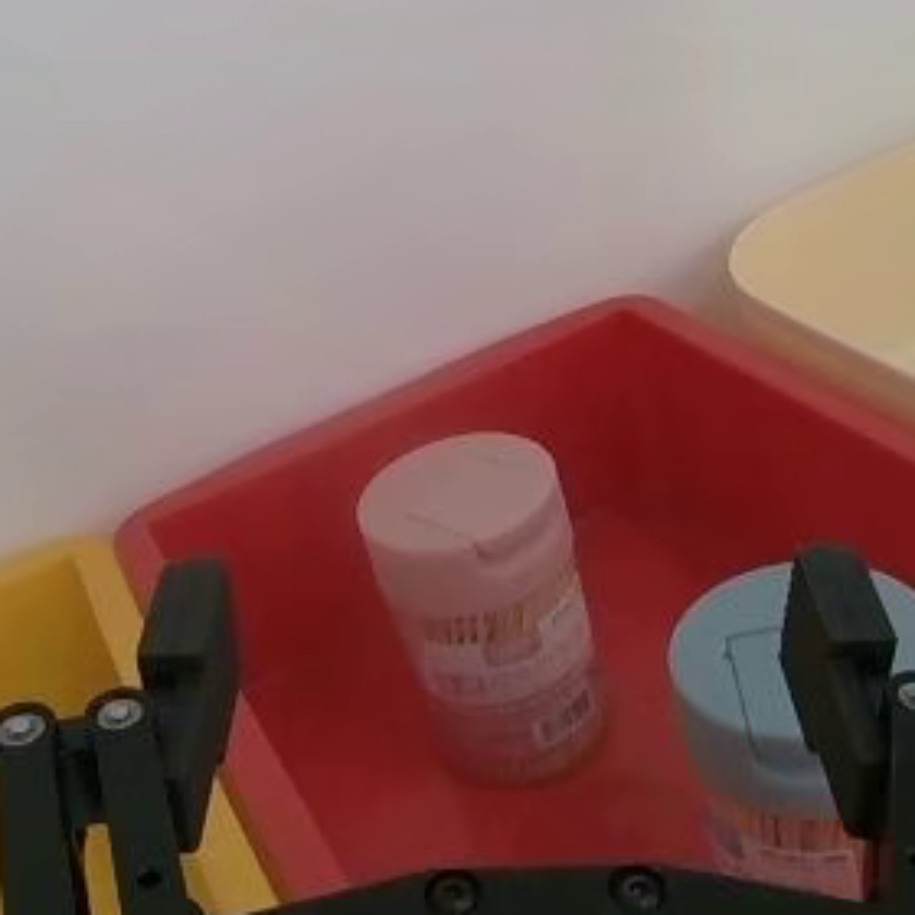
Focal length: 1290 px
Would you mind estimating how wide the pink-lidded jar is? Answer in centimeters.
4.4 cm.
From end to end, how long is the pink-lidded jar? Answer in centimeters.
8.8 cm.
